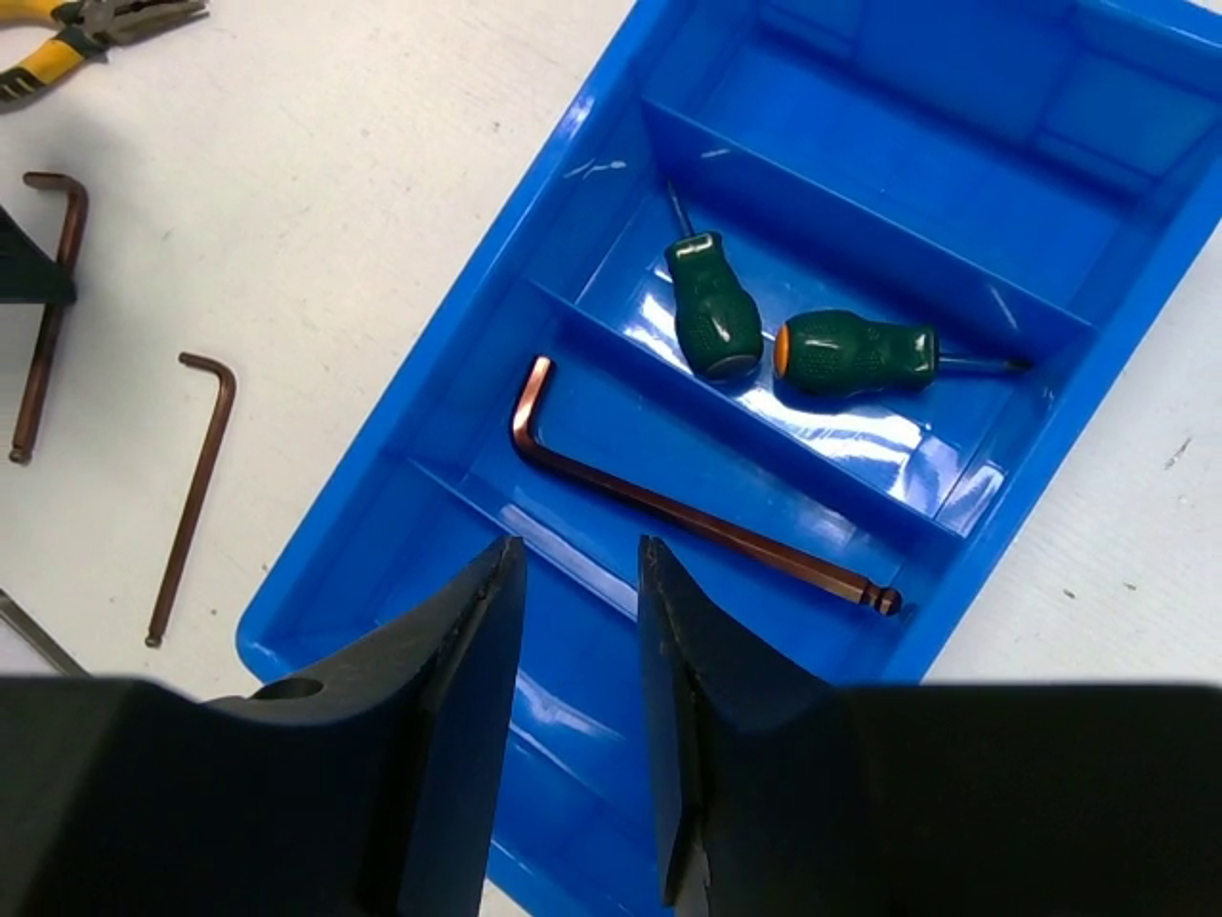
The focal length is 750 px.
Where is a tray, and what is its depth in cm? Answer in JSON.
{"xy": [990, 170], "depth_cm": 30.9}
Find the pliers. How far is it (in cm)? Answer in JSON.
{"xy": [35, 71], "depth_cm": 40.9}
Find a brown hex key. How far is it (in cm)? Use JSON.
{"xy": [837, 581], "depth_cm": 26.7}
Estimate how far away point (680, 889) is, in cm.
8.6
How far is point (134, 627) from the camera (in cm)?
37.2
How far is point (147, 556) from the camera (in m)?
0.375
